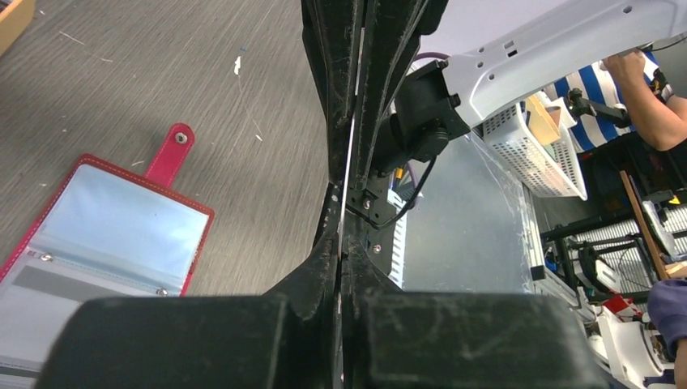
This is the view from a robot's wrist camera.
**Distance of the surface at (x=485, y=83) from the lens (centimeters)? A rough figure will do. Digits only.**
34

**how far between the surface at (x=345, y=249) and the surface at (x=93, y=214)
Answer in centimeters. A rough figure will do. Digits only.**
21

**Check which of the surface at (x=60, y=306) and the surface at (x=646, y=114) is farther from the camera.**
surface at (x=646, y=114)

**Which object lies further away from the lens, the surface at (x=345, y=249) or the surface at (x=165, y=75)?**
surface at (x=165, y=75)

